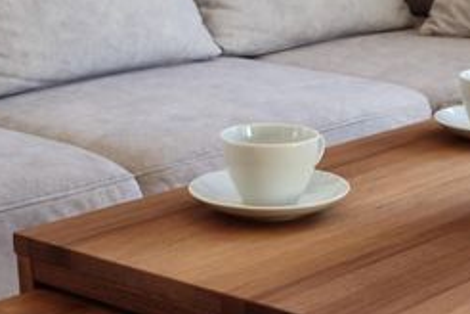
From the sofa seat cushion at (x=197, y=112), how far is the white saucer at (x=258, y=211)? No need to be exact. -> 0.7 m
